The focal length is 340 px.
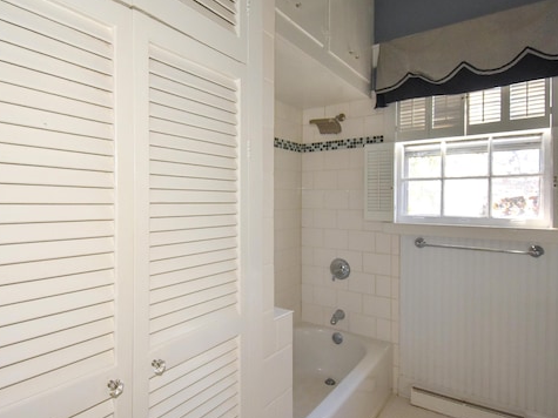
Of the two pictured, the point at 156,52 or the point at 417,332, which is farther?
the point at 417,332

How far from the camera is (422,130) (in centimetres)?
236

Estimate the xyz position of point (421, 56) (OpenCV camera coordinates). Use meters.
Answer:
(0.88, -0.96, 2.24)

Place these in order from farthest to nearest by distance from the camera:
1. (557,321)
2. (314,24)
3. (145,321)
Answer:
(557,321) → (314,24) → (145,321)

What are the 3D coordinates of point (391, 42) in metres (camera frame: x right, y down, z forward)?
(0.74, -1.11, 2.34)

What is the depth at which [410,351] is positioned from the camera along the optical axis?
2.45 m

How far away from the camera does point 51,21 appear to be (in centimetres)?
60

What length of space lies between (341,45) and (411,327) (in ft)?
6.18

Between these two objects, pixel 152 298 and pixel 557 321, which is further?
pixel 557 321

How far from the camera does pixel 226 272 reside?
1039mm

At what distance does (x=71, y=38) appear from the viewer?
632 mm

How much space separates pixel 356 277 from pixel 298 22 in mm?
1782

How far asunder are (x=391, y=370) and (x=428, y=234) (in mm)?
1003

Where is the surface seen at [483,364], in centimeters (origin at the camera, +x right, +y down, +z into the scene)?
(124, 96, 224)

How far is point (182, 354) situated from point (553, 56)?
229 cm

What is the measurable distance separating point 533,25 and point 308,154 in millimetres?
1493

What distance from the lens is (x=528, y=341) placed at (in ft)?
6.99

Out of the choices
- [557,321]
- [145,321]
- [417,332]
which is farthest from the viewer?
[417,332]

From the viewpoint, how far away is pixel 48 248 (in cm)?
61

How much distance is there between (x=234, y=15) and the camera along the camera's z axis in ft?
3.44

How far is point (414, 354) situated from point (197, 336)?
1.99 metres

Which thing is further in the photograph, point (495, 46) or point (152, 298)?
point (495, 46)

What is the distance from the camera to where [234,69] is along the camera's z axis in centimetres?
104
